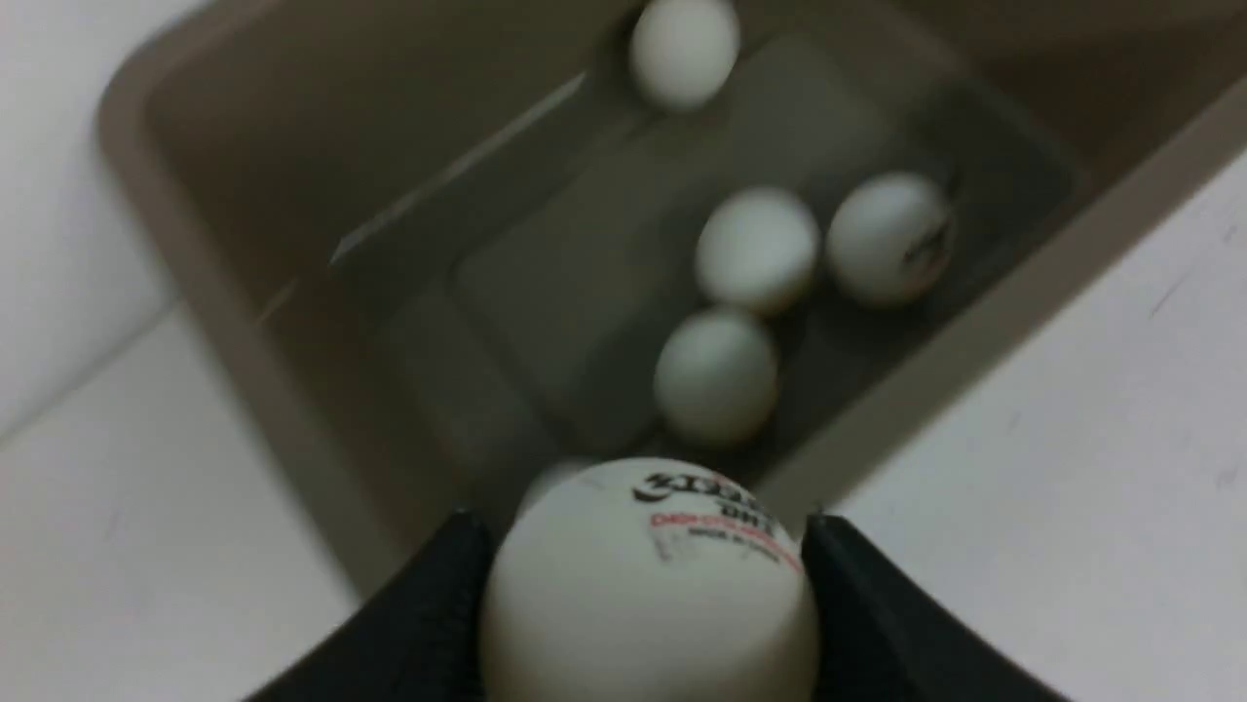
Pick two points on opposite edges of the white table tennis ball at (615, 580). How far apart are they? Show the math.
Physical size ≈ 3.7 cm
Opposite edges: (488, 580), (807, 580)
Apparent size = 807 − 488 = 319 px
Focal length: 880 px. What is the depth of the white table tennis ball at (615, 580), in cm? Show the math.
Depth = focal length × physical size / apparent size = 880 × 3.7 / 319 = 10.2 cm
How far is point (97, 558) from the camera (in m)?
0.310
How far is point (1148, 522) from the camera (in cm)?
29.1
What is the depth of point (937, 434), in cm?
30.7
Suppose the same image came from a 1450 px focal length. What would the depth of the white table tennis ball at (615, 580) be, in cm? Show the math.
Depth = focal length × physical size / apparent size = 1450 × 3.7 / 319 = 16.8 cm
